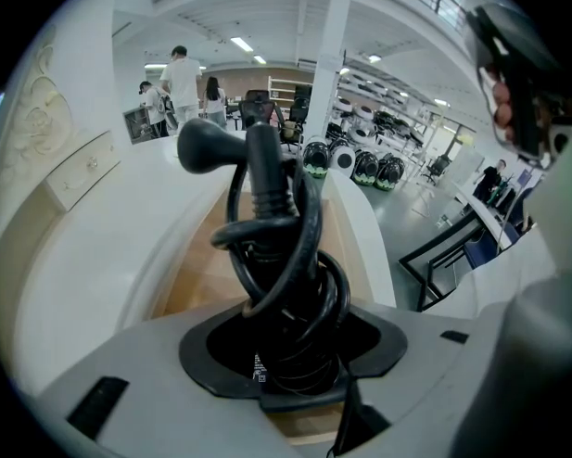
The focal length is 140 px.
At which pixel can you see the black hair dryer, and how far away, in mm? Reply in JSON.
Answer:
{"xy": [269, 225], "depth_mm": 76}

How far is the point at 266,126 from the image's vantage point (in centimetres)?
7.5

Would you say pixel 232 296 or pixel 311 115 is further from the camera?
pixel 311 115

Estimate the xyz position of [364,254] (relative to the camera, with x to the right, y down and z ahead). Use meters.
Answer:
(0.087, 0.028, 0.140)

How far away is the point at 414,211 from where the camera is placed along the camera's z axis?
1.576 meters

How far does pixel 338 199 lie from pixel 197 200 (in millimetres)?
195

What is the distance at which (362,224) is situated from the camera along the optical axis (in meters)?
0.170

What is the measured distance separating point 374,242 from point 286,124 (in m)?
3.022

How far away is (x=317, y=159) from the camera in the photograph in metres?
1.509

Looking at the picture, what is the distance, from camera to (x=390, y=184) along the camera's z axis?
5.403 feet

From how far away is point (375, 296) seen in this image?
0.110 meters

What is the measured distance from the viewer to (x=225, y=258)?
22.9cm

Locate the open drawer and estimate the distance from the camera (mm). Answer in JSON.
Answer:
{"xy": [201, 273], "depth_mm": 206}

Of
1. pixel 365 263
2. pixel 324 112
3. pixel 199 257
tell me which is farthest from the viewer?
pixel 324 112

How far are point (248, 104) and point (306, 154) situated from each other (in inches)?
45.49

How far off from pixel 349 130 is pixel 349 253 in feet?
8.300

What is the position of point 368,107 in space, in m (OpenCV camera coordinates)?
(1.251, -1.887, 1.541)

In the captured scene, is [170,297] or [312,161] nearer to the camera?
[170,297]

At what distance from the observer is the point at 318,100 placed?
1.456m
